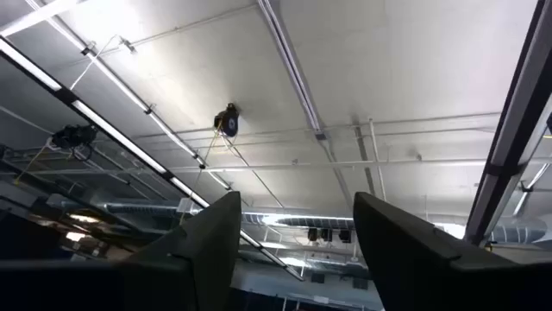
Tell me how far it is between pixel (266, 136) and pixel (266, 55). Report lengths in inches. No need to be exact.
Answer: 43
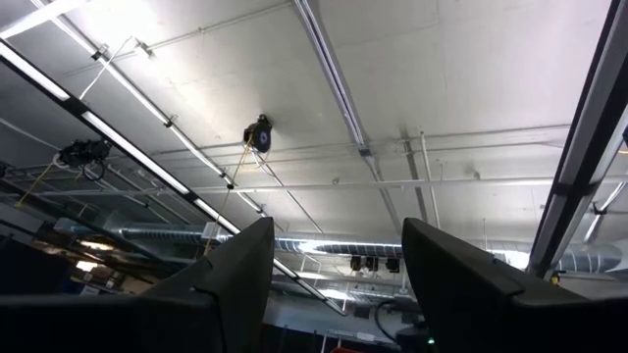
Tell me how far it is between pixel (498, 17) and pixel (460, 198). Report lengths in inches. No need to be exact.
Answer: 78
